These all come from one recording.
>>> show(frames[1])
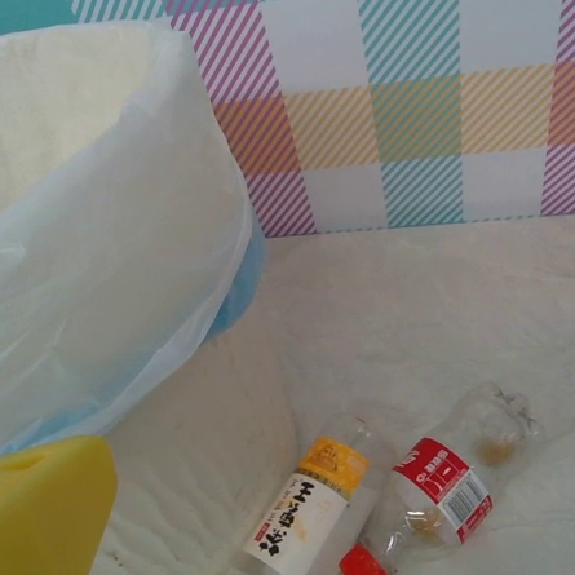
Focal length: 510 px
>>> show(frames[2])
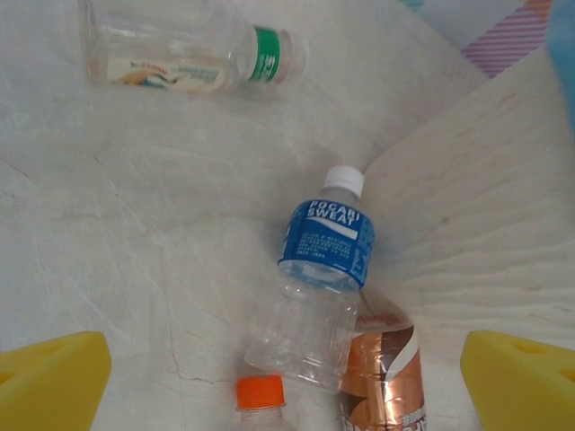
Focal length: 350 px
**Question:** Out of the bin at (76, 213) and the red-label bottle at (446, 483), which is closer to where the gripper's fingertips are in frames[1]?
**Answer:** bin

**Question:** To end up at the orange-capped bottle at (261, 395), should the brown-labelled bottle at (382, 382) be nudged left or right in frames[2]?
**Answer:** left

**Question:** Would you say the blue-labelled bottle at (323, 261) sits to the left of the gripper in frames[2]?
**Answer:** No.

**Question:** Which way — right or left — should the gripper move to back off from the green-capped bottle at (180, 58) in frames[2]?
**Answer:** right

